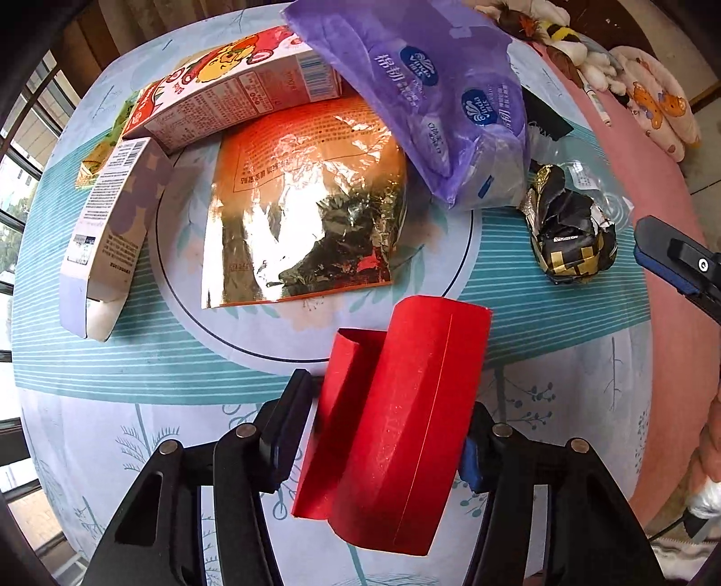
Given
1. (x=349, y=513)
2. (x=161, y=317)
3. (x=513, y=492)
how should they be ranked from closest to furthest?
(x=513, y=492), (x=349, y=513), (x=161, y=317)

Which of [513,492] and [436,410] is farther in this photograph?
[436,410]

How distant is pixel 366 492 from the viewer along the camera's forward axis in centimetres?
7.5

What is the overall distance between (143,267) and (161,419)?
0.328 feet

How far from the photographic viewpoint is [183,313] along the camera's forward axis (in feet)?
0.466

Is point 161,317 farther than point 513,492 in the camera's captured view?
Yes

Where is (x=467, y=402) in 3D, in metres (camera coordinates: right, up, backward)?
(0.032, -0.031, -0.083)

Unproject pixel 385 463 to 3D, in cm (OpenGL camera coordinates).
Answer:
(0.5, -4.8, -7.6)

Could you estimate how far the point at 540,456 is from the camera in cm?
6.4

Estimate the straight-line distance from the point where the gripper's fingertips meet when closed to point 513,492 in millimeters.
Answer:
87

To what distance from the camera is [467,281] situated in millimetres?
165

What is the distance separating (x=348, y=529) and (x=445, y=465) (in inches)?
1.58

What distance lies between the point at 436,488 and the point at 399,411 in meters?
0.030

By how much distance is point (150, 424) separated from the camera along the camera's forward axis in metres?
0.127

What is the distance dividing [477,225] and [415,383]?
13.3 cm

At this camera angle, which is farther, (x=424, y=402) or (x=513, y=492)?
(x=424, y=402)

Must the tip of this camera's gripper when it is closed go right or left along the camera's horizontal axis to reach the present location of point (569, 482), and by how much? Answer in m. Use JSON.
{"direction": "right", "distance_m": 0.058}

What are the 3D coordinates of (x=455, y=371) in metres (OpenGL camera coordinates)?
(0.027, -0.020, -0.084)

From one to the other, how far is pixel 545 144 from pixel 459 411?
231 millimetres

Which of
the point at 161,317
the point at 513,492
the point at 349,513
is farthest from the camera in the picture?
the point at 161,317

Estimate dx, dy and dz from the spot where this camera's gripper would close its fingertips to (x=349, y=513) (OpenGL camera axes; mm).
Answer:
(-6, -34, 56)

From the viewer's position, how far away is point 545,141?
0.568 feet

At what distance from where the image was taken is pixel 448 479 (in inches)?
2.99

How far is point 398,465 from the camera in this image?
0.076 metres

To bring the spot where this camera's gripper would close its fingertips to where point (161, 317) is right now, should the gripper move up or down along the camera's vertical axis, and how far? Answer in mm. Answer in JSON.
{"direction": "up", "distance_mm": 29}

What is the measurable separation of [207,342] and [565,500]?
0.180 m

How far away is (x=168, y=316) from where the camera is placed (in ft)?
0.459
